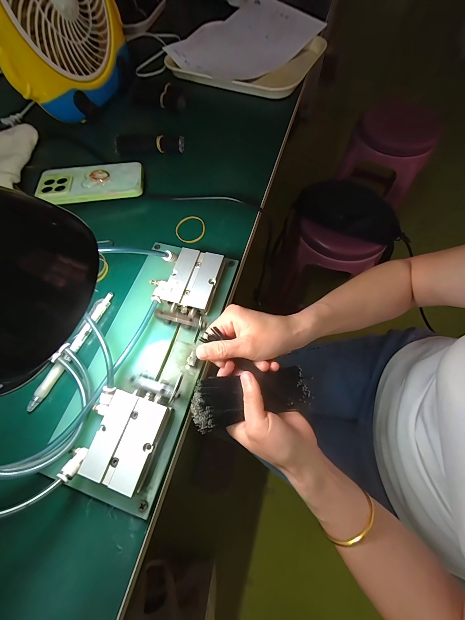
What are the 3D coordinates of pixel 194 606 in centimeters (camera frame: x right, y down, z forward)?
(-8.9, 69.4, 57.3)

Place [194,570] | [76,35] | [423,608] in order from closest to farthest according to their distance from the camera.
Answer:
[423,608], [76,35], [194,570]

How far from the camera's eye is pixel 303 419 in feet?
0.840

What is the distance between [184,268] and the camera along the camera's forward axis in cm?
29.3

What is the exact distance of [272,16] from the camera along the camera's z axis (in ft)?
1.779

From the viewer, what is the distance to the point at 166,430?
240mm

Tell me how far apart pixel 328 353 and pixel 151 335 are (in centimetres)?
34.4

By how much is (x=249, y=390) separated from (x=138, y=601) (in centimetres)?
74.9

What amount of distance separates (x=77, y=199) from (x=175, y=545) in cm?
91.9

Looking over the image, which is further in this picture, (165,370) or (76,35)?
(76,35)

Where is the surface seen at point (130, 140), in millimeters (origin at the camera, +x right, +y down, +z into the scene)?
(-176, -294, 424)

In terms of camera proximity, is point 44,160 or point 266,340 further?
point 44,160

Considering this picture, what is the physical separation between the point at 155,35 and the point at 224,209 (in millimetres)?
587

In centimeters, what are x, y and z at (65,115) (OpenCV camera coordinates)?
(-29.9, -34.9, 43.8)

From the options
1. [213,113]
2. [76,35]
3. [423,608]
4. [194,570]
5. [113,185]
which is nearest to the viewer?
[423,608]

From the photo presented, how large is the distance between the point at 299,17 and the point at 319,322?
27.83 inches

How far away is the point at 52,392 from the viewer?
0.271 metres

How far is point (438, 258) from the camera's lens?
0.292m

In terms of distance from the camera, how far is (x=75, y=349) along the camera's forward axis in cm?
28.2

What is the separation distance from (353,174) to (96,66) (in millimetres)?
1259

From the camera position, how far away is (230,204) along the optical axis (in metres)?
0.368

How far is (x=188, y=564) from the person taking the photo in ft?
2.268

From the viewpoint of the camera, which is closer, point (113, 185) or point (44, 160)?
point (113, 185)
